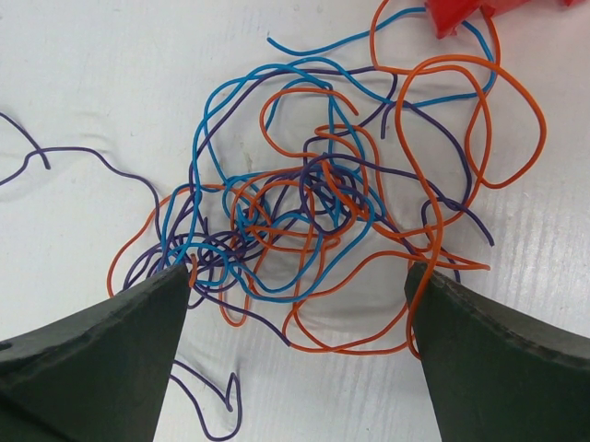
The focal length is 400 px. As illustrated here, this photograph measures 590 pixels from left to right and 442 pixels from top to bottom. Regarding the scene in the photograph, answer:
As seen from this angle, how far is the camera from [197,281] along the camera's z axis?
0.210m

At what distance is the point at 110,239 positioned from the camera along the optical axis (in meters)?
0.232

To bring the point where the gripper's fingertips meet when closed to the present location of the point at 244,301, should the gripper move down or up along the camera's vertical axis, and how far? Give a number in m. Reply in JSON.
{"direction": "down", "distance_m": 0.024}

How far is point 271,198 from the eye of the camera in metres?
0.202

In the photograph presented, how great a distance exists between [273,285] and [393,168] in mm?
83

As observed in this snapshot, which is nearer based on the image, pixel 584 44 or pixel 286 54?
pixel 584 44

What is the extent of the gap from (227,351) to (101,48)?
0.189m

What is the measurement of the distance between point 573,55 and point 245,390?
21.7cm

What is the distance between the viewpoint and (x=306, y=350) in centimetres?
19.3

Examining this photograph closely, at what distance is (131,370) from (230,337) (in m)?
0.114

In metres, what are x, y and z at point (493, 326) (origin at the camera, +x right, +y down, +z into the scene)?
(0.043, 0.023, 0.085)

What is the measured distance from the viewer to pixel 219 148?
211 millimetres

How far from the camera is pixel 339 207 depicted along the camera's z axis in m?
0.183

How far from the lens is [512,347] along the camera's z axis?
0.076 m

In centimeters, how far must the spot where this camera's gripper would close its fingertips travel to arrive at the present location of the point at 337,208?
4.6

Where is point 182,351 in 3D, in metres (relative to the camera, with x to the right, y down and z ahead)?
(-0.063, 0.072, 0.219)

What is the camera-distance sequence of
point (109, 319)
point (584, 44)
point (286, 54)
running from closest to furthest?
1. point (109, 319)
2. point (584, 44)
3. point (286, 54)

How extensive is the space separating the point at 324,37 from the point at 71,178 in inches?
6.65

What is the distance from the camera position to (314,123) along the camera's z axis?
7.69 inches

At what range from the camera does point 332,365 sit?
7.66 inches

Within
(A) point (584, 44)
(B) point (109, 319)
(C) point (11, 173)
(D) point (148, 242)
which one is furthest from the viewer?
(C) point (11, 173)

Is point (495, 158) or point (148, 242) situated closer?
point (495, 158)

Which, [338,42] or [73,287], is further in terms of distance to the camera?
[73,287]

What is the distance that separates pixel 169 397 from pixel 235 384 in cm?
4.3

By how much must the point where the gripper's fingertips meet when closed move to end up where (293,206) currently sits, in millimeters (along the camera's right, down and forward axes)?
(0, -25, 50)

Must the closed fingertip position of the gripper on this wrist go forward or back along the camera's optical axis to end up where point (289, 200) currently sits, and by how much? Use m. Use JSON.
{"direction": "forward", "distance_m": 0.051}

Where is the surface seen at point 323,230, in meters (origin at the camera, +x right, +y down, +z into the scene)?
(0.013, 0.004, 0.188)
